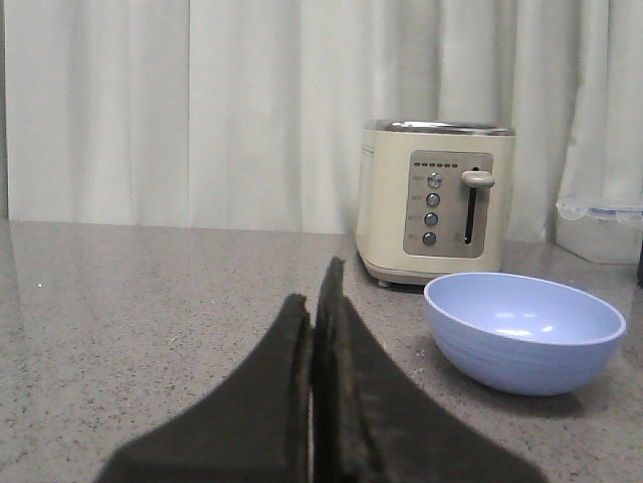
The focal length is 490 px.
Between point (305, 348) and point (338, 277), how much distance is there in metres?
0.026

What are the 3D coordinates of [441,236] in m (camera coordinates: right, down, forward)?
(0.123, 0.016, 0.511)

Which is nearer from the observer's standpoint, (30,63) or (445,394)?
(445,394)

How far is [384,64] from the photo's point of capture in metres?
0.726

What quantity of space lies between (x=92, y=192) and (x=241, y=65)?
30.2 centimetres

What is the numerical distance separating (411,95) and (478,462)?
2.401 feet

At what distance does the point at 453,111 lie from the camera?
735 millimetres

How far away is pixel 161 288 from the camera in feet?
1.707

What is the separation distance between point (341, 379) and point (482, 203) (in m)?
0.457

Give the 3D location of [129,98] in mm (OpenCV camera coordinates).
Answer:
(-285, -182, 737)

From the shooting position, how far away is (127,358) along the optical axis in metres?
0.373

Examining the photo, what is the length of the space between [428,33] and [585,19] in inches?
8.54

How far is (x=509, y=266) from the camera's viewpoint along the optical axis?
652mm

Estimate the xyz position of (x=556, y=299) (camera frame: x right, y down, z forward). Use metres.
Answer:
(0.188, 0.063, 0.400)

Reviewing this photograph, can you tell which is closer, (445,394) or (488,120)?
(445,394)

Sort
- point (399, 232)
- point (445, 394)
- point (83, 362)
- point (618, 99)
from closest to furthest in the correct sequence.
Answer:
point (445, 394) → point (83, 362) → point (399, 232) → point (618, 99)

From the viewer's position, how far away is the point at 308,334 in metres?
0.107

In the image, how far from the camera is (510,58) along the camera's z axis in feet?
2.409

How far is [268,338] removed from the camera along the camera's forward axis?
0.300ft

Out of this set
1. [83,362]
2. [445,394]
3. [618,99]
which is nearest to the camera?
[445,394]

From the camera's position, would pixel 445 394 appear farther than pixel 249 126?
No

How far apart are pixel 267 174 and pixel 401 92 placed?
23.7 centimetres

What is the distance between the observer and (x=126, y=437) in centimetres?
28.5
